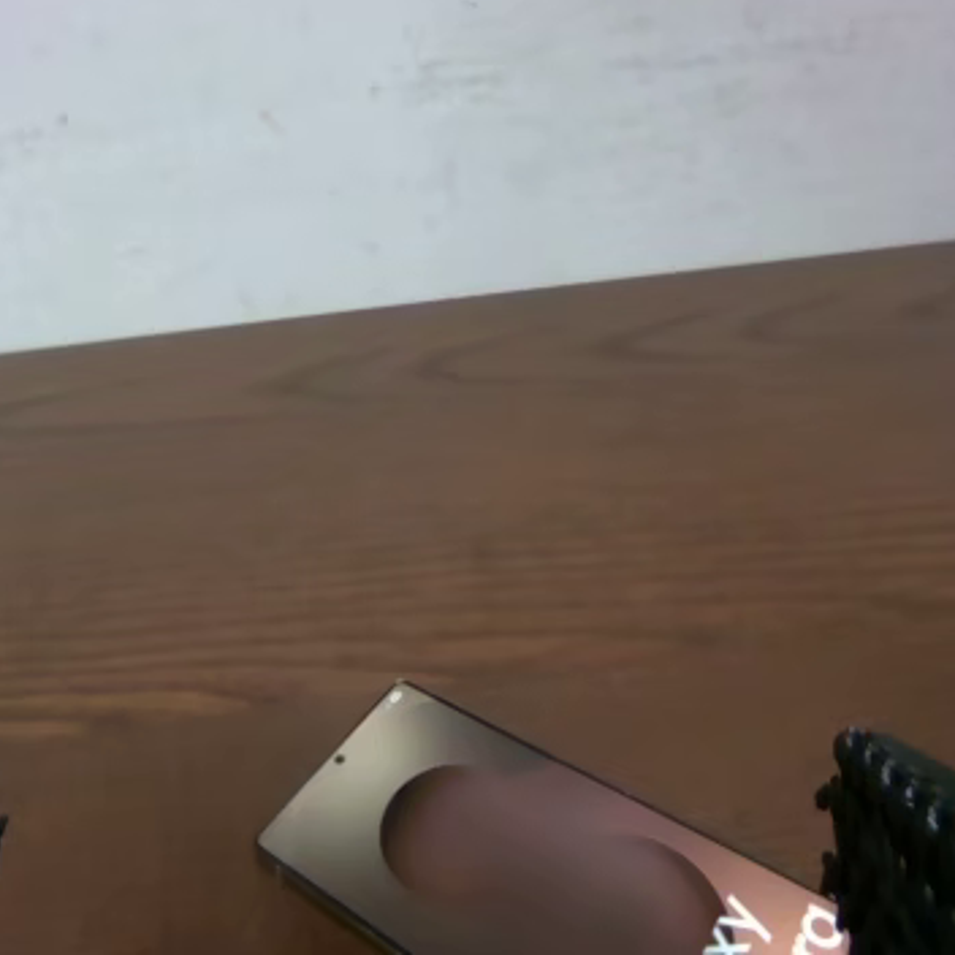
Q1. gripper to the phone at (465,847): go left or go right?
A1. right

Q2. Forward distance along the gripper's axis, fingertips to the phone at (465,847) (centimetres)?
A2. 11.3 centimetres

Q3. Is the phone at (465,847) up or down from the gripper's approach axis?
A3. down

